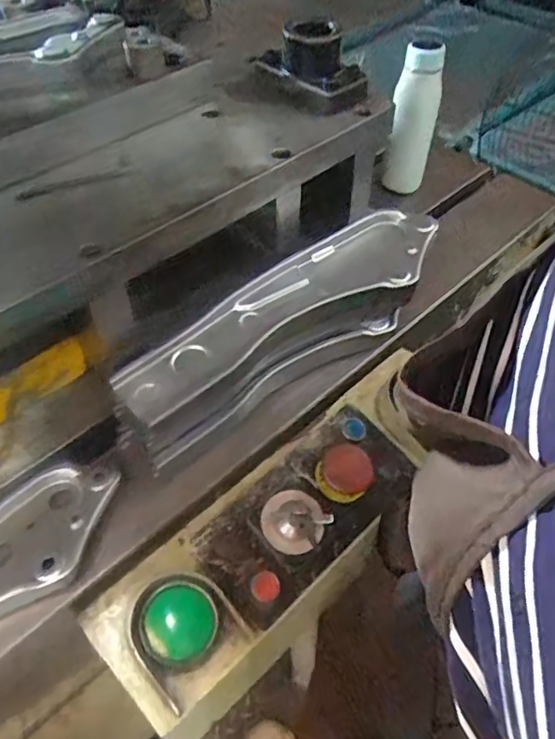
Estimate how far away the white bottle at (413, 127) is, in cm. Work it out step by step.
Edge pixels: (428, 40), (398, 194)
Physical size ≈ 24.3 cm
Size in pixels = √((428 - 398)² + (194 - 40)²) = 157 px
Focal length ≈ 580 px
Distance = focal length · physical size / size in pixels = 580 · 24.3 / 157 = 89.8 cm
